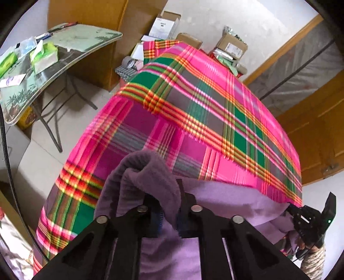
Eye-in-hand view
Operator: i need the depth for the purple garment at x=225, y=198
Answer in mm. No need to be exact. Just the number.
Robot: 155
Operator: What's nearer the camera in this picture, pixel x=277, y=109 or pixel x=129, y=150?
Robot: pixel x=129, y=150
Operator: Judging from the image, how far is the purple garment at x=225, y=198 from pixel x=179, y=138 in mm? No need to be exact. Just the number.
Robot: 101
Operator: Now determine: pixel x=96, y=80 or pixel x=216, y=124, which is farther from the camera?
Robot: pixel x=96, y=80
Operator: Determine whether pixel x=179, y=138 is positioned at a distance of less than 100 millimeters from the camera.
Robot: no
